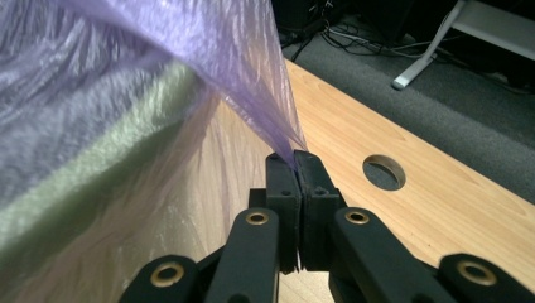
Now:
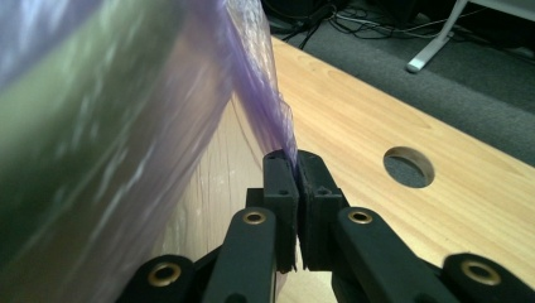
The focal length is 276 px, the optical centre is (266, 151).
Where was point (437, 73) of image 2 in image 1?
[420, 92]
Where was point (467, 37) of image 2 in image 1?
[449, 59]
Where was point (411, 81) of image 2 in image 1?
[396, 97]
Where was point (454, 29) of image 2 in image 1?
[437, 51]
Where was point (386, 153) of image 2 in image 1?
[365, 159]
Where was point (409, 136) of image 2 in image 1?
[386, 146]
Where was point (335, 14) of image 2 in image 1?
[327, 29]
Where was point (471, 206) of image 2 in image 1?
[434, 208]
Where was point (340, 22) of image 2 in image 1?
[332, 36]
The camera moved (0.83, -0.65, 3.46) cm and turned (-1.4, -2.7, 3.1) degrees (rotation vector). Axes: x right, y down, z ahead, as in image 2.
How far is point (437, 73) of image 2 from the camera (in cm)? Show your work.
Match in image 1: (420, 92)
Lens distortion: small
Without the rotation = (420, 92) rotated by (1.4, 2.7, -3.1) degrees = (435, 74)
Shift in x = 435 − 437 = -2 px, too small to triangulate
Depth ≈ 140.8 cm
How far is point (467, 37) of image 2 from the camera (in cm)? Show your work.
Match in image 1: (449, 59)
Lens distortion: small
Without the rotation = (449, 59) rotated by (1.4, 2.7, -3.1) degrees = (464, 38)
Shift in x = 464 − 467 = -3 px, too small to triangulate
Depth ≈ 158.4 cm
